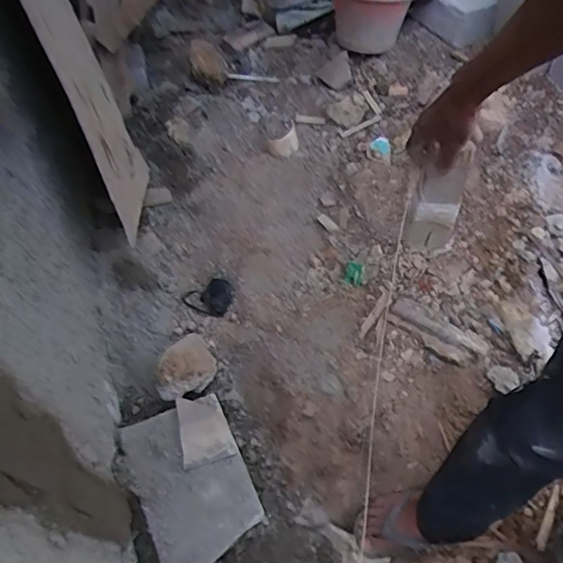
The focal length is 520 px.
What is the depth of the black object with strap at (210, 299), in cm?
116.1
